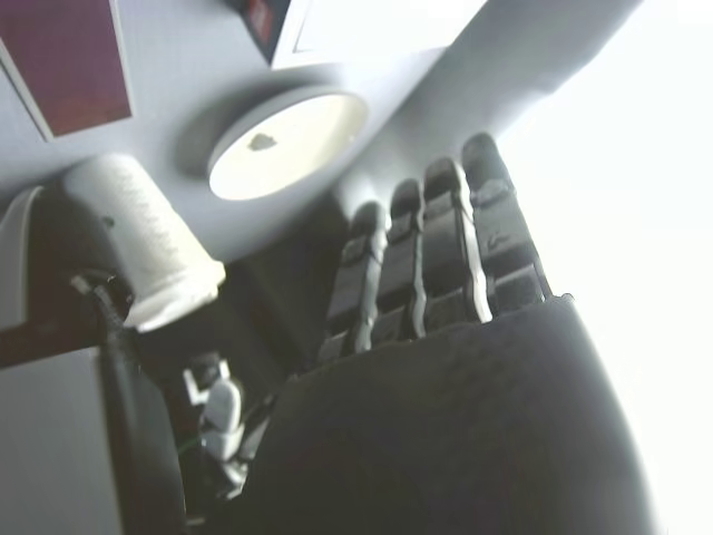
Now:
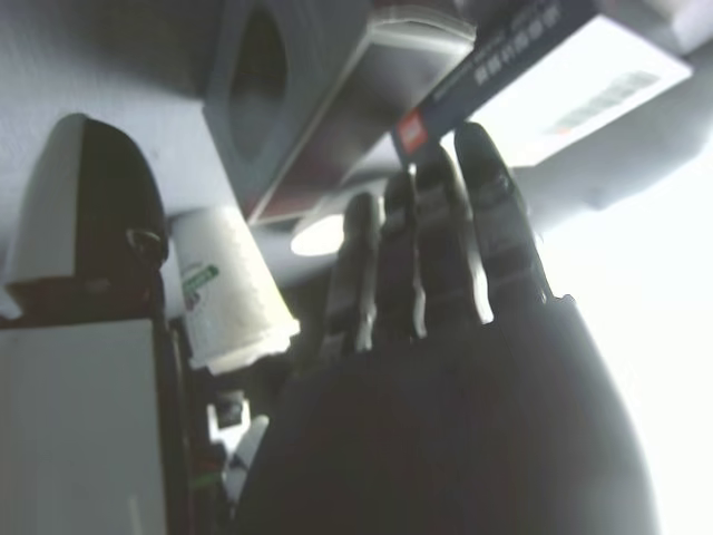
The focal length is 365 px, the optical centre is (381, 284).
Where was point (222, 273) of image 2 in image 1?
[117, 223]
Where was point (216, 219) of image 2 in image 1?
[104, 168]
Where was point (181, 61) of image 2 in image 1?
out of view
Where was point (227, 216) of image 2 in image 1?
[117, 164]
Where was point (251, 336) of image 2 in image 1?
[159, 282]
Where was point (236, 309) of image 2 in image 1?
[139, 257]
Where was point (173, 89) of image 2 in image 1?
out of view
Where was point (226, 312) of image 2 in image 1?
[129, 262]
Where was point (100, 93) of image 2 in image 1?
out of view
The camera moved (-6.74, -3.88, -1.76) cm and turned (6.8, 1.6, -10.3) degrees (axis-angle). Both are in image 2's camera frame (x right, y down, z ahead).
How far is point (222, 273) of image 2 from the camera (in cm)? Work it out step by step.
In image 1: (117, 223)
Lens distortion: small
Corrected for the turn = (117, 223) rotated by (-6.8, -1.6, 10.3) degrees = (118, 219)
Parallax in x = 118 - 222 = -104 px
Pixels from centre = 118 - 381 = -263 px
Depth = (focal length * move right - pixels from centre * move ahead) / parallax = (365 * (-6.74) - (-263) * (-1.76)) / (-104) = (-2460.1 - 462.88) / (-104) = -2922.98 / (-104) = 28.1 cm
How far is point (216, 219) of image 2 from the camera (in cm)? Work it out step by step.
In image 1: (104, 168)
Lens distortion: small
Corrected for the turn = (104, 168) rotated by (-6.8, -1.6, 10.3) degrees = (120, 165)
Parallax in x = 120 - 216 = -96 px
Pixels from centre = 120 - 381 = -261 px
Depth = (focal length * move right - pixels from centre * move ahead) / parallax = (365 * (-6.74) - (-261) * (-1.76)) / (-96) = (-2460.1 - 459.36) / (-96) = -2919.46 / (-96) = 30.4 cm
